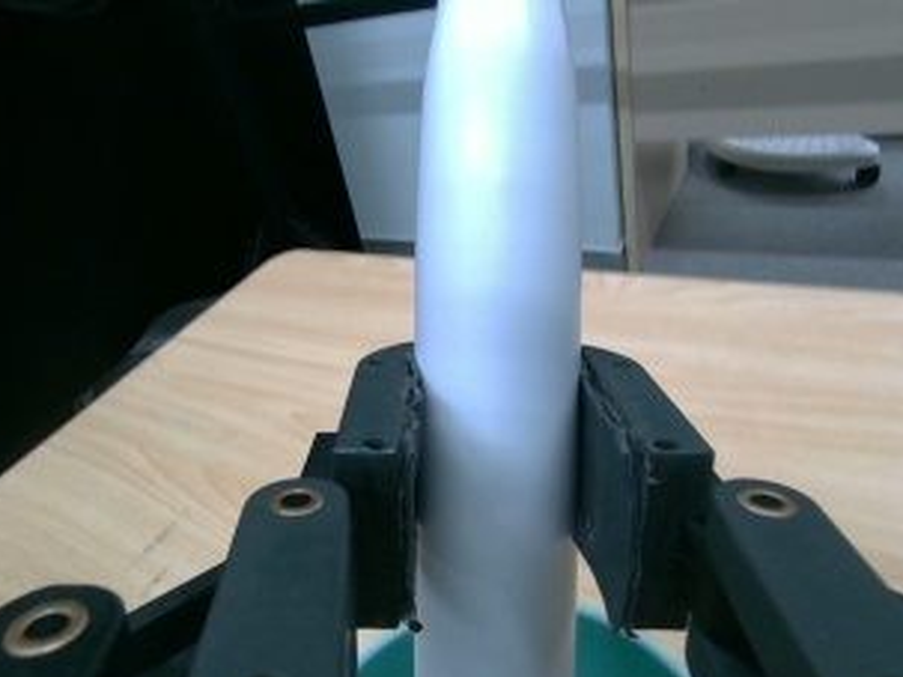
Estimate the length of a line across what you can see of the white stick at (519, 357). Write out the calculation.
Actual span ≈ 2.2 cm
Edge pixels: (417, 357), (578, 358)
Span in the image = √((578 − 417)² + (358 − 357)²) = 161 px
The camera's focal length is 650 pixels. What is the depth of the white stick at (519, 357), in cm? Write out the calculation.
Distance = focal length × actual span ÷ span in the image = 650 × 2.2 ÷ 161 = 8.9 cm
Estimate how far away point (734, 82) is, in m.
1.27
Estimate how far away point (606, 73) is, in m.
1.37
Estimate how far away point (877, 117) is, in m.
1.22
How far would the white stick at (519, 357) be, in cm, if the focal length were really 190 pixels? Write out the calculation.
Distance = focal length × actual span ÷ span in the image = 190 × 2.2 ÷ 161 = 2.6 cm
